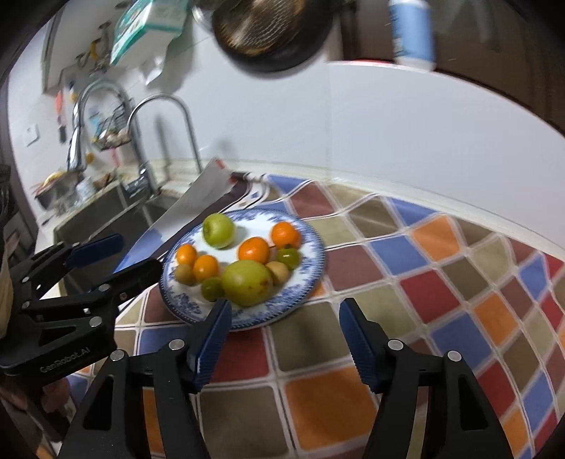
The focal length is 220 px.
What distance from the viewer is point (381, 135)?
272mm

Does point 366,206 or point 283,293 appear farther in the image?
point 366,206

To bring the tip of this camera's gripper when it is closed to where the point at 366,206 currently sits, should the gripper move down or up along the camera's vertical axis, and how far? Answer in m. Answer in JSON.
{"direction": "up", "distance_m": 0.094}

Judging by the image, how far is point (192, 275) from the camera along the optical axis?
0.809ft

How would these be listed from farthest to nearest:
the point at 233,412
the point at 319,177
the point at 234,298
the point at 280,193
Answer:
the point at 280,193 → the point at 319,177 → the point at 234,298 → the point at 233,412

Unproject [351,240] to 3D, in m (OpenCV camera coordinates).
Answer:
(0.093, -0.004, 0.298)

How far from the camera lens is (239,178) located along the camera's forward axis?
433mm

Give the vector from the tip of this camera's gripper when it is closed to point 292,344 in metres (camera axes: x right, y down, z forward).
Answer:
(0.005, 0.059, 0.061)

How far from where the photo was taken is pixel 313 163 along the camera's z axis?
36.3 centimetres

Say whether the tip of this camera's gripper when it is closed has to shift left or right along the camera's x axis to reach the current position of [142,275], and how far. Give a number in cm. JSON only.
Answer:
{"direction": "left", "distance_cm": 8.9}

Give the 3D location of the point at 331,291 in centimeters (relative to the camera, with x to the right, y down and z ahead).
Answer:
(5.1, 5.4, 23.4)

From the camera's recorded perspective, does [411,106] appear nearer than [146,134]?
Yes

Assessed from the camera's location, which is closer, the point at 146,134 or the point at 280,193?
the point at 280,193

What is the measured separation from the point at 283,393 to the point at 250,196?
13.99 inches

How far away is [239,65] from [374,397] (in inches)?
19.42

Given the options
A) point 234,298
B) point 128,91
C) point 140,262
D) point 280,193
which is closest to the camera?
point 140,262

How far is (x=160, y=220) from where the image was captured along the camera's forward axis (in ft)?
1.134

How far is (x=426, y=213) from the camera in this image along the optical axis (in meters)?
0.273

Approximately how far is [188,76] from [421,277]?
58.6 cm

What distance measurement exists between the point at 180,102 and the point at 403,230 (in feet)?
1.399

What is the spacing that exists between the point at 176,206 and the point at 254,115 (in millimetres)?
221

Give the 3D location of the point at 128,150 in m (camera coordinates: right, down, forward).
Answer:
(-0.697, -0.409, 0.714)

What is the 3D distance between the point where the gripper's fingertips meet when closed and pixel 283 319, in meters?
0.093

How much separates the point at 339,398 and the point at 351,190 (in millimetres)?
287

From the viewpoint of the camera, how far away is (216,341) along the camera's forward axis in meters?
0.086

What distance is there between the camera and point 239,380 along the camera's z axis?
0.163m

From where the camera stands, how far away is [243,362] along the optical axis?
0.582ft
